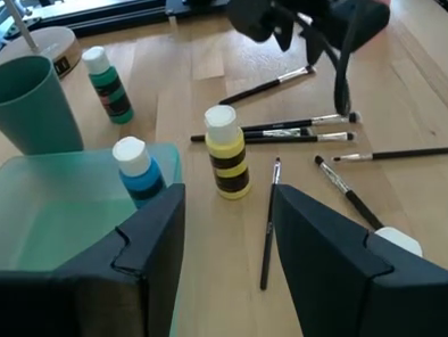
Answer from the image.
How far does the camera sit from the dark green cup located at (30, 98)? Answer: 35.0 centimetres, roughly.
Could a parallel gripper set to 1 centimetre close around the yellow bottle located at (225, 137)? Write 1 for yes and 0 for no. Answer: 0
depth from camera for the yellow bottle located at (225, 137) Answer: Maybe 31.0 centimetres.
